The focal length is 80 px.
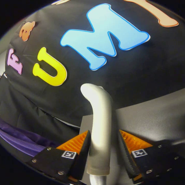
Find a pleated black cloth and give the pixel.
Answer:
[20,108]

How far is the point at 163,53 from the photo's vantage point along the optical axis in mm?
237

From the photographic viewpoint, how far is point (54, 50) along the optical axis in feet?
1.32

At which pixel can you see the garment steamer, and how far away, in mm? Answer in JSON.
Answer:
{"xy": [100, 123], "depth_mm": 124}

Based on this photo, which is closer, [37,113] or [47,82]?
[47,82]

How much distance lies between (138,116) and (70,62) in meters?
0.46

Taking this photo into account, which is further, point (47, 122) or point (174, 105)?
point (47, 122)

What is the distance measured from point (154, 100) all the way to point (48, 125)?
3.763ft

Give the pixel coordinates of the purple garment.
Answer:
(12, 134)

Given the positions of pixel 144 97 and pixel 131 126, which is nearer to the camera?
pixel 131 126

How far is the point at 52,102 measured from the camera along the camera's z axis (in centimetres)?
82.1

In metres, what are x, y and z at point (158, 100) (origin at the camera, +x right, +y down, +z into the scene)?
(0.127, 0.017, 0.126)

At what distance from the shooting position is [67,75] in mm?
534

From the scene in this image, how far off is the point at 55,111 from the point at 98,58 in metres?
0.81

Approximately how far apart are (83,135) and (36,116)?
1037 millimetres

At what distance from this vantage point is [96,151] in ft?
0.31

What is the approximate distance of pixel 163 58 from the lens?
256 millimetres

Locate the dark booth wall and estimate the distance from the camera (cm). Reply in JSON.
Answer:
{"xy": [166, 56], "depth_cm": 23.8}

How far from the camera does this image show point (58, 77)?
0.56 m

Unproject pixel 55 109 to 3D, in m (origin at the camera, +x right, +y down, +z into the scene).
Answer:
(-0.416, 0.206, 0.869)

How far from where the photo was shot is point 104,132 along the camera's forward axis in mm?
114
